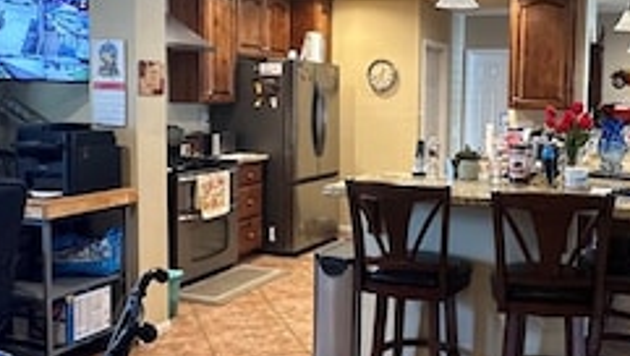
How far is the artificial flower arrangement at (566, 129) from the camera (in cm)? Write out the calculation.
Endpoints: (572, 102), (572, 165)
Actual size ≈ 34.4 cm
Size in pixels = 165 - 102 = 63 px
Focal length ≈ 700 px
Depth = focal length * actual size / size in pixels = 700 * 34.4 / 63 = 382.2 cm
